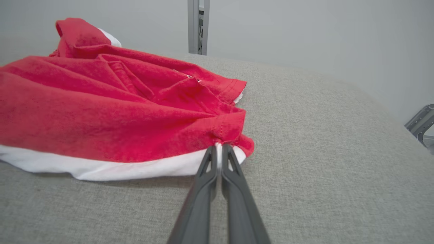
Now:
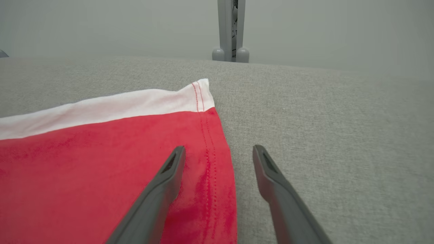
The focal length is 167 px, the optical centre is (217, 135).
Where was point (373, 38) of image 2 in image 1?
[280, 49]
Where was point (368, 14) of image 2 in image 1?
[274, 32]
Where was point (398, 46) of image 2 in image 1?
[296, 56]
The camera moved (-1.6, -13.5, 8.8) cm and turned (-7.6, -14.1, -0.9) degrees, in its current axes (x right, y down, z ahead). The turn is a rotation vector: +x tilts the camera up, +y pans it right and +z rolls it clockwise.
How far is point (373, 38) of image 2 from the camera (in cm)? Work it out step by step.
Match in image 1: (280, 49)
Lens distortion: too large to triangulate
Depth by eye: about 38.0 cm
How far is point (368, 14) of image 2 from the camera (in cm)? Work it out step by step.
Match in image 1: (274, 32)
Lens distortion: too large to triangulate
Depth by eye: about 35.0 cm
